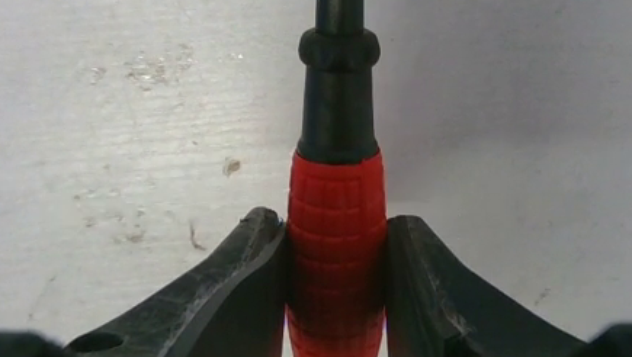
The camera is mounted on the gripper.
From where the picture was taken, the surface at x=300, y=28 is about 17 cm away.
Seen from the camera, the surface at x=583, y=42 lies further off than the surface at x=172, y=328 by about 8 cm.
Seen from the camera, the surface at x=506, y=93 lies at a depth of 17 cm.
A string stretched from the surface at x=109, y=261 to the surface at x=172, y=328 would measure 13 cm.
